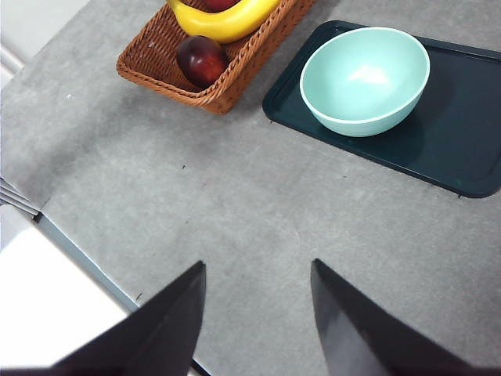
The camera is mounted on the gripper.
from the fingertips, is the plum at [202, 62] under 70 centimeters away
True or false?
True.
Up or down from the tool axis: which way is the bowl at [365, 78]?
Up.
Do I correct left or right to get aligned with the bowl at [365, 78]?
Right.
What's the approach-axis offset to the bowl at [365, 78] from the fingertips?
Roughly 30.7 centimeters.
